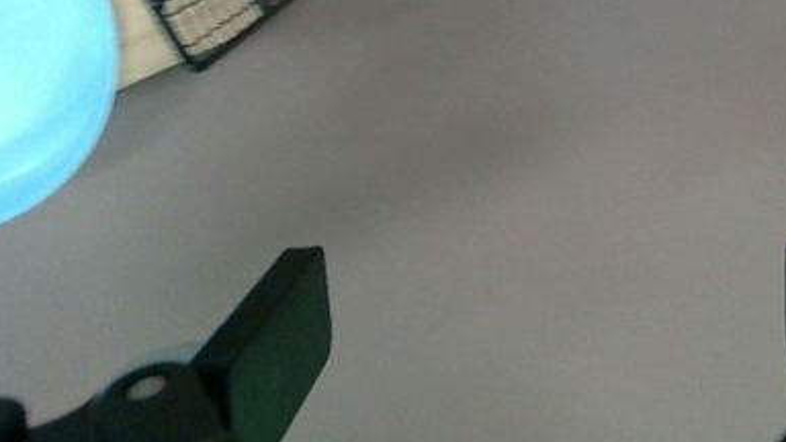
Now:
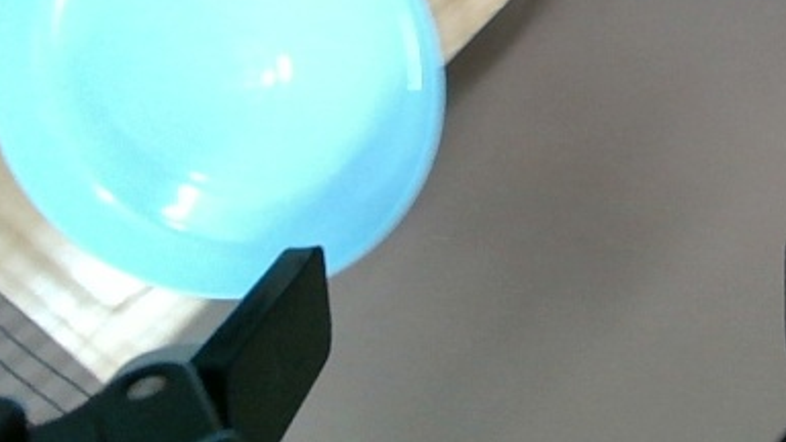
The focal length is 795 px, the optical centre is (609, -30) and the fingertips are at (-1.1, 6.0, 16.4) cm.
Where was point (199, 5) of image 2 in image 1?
out of view
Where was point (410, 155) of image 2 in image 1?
[62, 153]
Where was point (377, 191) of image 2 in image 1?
[8, 180]
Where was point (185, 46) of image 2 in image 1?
out of view
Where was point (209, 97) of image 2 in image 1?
out of view
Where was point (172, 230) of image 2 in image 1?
out of view
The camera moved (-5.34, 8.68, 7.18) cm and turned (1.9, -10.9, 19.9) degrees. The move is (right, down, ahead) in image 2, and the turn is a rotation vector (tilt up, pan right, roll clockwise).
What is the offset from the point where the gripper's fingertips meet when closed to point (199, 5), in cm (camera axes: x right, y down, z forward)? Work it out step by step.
Match in image 1: out of view, so can't triangulate
Estimated depth ≈ 32.3 cm
Right of the camera = (x − centre x) × depth / focal length = (199 − 609) × 32.3 / 795 = -16.7 cm
Down from the camera = (y − centre y) × depth / focal length = (5 − (-30)) × 32.3 / 795 = 1.4 cm
From the fingertips = (right, down, depth) − fingertips = (-16.7, 1.4, 32.3) − (-1.1, 6.0, 16.4) = (-15.6, -4.6, 15.9) cm
Would closing now pinch that exact spot? no
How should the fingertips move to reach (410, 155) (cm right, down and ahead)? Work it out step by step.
Match in image 1: (62, 153)
Lens distortion: small
Without the rotation = (62, 153) rotated by (-1.9, 10.9, -19.9) degrees = (342, 299)
Parallax in y = 299 − 155 = 144 px
Pixels from centre = 299 − (-30) = 329 px
Depth = (focal length × move down − pixels from centre × move ahead) / parallax = (795 × 8.68 − 329 × 7.18) / 144 = (6900.6 − 2362.22) / 144 = 4538.38 / 144 = 31.5 cm
Right of the camera = (x − centre x) × depth / focal length = (410 − 609) × 31.5 / 795 = -7.9 cm
Down from the camera = (y − centre y) × depth / focal length = (155 − (-30)) × 31.5 / 795 = 7.3 cm
From the fingertips = (right, down, depth) − fingertips = (-7.9, 7.3, 31.5) − (-1.1, 6.0, 16.4) = (-6.8, 1.3, 15.1) cm
Would closing now pinch that exact spot? no
